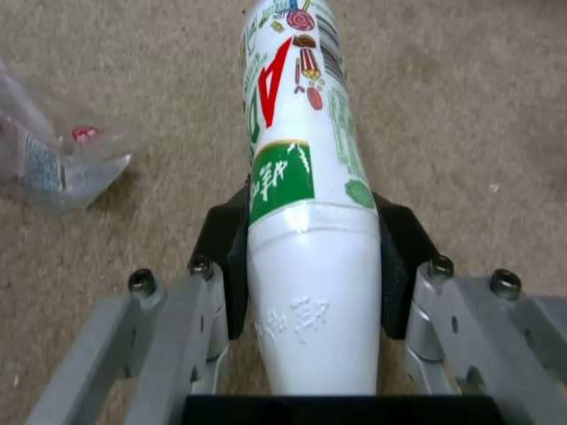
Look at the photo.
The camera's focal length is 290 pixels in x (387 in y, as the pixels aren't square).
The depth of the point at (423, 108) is 0.193 meters.
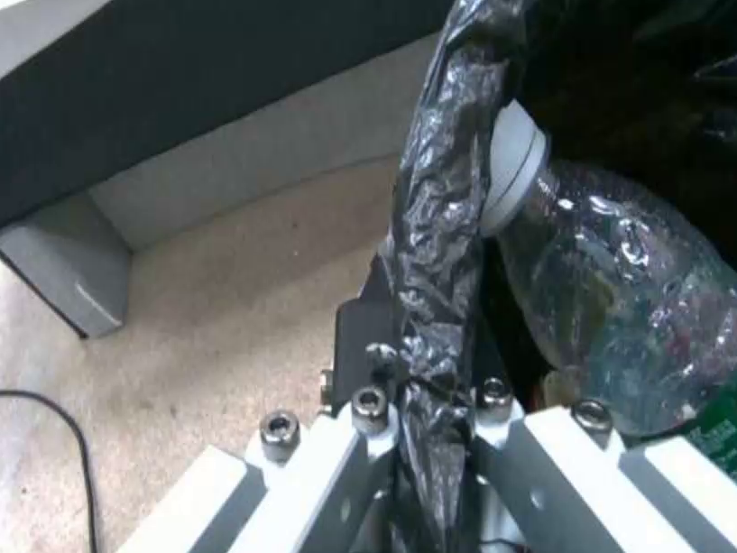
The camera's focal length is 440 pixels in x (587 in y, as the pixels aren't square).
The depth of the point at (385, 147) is 0.659 meters.
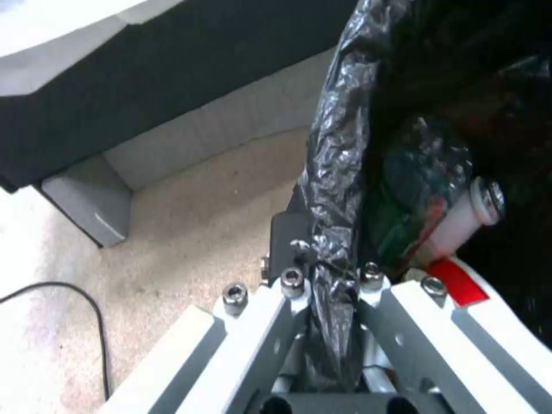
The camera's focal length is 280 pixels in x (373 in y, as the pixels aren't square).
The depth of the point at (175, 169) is 0.679 meters.
